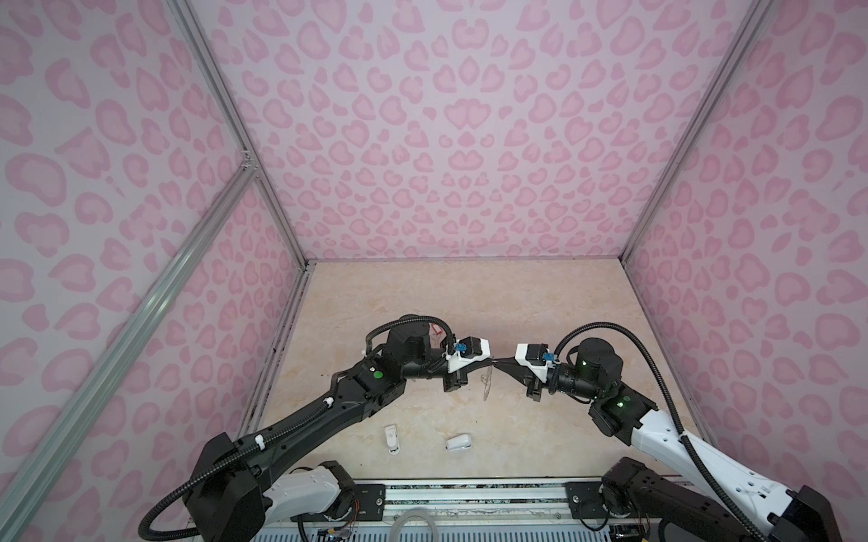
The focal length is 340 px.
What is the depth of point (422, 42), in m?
0.769
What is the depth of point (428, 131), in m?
0.915
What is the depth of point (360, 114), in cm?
88.0
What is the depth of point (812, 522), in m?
0.432
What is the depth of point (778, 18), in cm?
68.5
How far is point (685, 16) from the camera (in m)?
0.726
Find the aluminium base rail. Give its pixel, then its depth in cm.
(366, 509), 73.9 cm
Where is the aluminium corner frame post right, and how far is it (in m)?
(759, 8), 0.692 m
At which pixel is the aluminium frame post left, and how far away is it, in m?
(205, 52), 0.740 m
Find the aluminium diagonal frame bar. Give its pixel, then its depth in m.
(157, 290), 0.637 m
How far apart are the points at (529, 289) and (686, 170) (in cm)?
55.2
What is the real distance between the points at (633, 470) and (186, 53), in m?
1.258
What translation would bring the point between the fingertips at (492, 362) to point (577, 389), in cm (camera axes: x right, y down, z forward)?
14.7, 3.6, -6.5
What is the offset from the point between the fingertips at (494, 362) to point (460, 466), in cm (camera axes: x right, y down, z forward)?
-6.5, 26.7, 9.9
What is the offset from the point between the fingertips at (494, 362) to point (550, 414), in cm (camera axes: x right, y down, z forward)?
17.0, 17.3, 17.7
